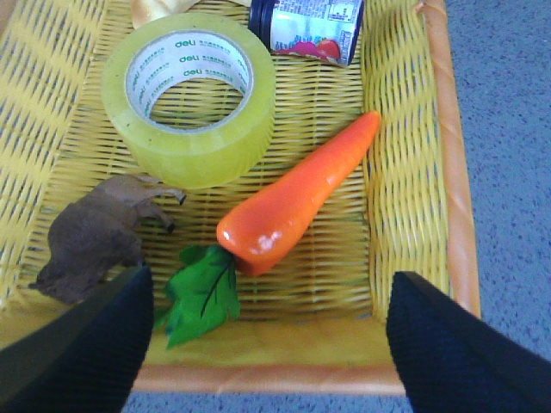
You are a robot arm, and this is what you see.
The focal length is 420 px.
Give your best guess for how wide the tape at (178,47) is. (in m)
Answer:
0.11 metres.
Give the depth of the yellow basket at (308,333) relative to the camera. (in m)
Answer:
0.23 metres.
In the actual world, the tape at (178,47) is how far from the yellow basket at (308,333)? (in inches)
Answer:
8 inches.
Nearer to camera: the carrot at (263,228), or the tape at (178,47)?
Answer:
The carrot.
